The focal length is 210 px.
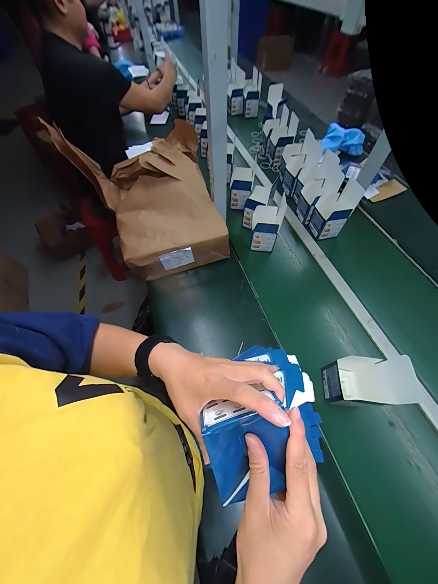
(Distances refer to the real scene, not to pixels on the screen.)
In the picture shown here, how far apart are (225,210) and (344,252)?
40.5cm

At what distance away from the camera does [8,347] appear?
0.182m

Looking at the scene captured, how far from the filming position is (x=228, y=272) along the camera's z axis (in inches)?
27.32

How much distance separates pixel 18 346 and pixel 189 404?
0.550ft

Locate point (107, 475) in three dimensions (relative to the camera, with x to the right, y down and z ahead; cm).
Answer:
(-8.5, 14.0, 16.2)

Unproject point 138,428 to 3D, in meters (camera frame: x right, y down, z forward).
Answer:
(-0.076, 0.129, 0.201)

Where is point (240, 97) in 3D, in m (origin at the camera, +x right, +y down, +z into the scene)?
(0.110, -0.983, 1.072)

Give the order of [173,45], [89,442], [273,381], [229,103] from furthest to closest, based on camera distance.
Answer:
[173,45] → [229,103] → [273,381] → [89,442]

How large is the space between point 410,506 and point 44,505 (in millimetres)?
627

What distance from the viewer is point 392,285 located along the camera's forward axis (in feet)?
1.951

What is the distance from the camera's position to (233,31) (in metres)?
1.198

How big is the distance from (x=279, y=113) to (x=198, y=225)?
68.0 centimetres

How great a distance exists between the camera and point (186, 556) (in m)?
0.191

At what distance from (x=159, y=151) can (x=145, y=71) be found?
0.749 meters

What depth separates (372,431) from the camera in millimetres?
480

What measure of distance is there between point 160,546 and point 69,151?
90.9 cm

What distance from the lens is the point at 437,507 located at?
407 mm

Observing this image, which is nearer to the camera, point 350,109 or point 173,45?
point 173,45

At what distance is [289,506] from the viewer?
6.83 inches

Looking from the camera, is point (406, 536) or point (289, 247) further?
point (289, 247)

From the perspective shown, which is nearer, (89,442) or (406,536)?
(89,442)

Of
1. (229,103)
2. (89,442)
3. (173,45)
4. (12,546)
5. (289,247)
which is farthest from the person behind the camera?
(173,45)

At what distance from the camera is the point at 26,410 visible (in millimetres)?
155
